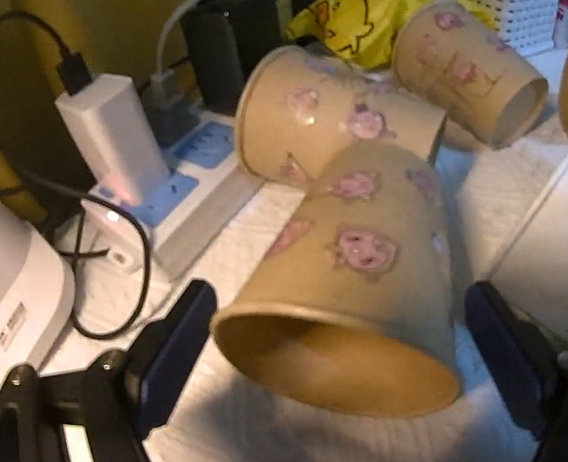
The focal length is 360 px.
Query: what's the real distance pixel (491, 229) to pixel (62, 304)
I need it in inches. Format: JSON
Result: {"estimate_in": 8.5}
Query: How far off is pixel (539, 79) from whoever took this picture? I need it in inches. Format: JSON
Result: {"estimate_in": 5.7}
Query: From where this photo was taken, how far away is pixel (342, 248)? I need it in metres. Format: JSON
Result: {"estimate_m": 0.088}
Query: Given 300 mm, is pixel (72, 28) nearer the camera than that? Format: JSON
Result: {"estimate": true}
